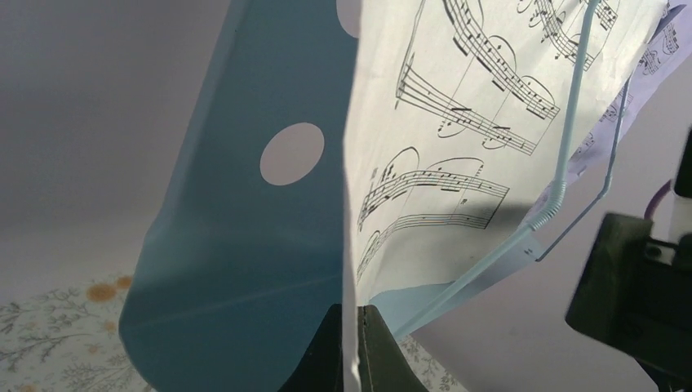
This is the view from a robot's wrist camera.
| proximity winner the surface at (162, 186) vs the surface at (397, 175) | the surface at (397, 175) |
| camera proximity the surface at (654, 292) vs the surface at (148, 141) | the surface at (654, 292) |
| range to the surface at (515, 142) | 17.4 cm |
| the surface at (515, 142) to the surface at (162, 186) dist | 55.6 cm |
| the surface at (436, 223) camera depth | 17.1 cm |
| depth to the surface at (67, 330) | 50.6 cm |
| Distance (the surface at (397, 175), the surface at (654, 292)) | 15.4 cm |
